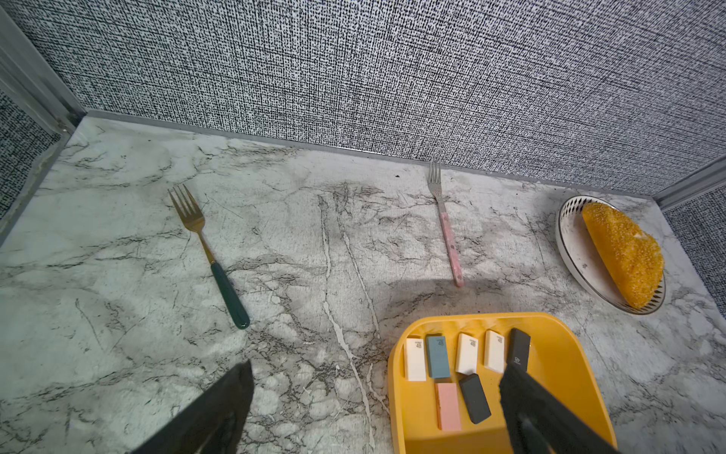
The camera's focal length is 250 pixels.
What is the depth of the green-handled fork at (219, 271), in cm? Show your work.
Actual size ~ 20.6 cm
Opposite edges: (175, 185), (248, 326)
Size in the image = sqrt((248 - 175)**2 + (326 - 185)**2) = 159 px
Distance from the camera = focal length * actual size / size in the image = 250 * 20.6 / 159 = 32.4 cm
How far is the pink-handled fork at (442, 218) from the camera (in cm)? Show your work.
Actual size ~ 20.8 cm
Opposite edges: (431, 162), (456, 285)
Size in the image = sqrt((456 - 431)**2 + (285 - 162)**2) = 126 px
Distance from the camera = focal length * actual size / size in the image = 250 * 20.8 / 126 = 41.3 cm
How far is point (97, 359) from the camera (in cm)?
24.9
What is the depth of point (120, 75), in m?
0.347
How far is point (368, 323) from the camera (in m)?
0.323
